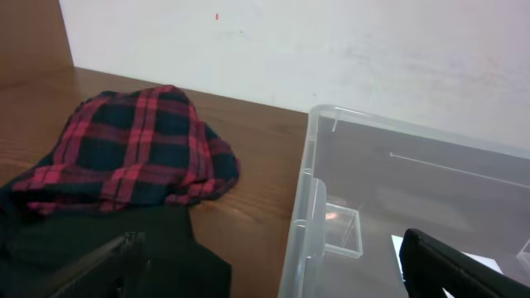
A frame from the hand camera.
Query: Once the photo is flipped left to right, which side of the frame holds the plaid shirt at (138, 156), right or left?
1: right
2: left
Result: 1
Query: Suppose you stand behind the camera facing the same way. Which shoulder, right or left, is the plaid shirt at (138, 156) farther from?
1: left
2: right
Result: 2
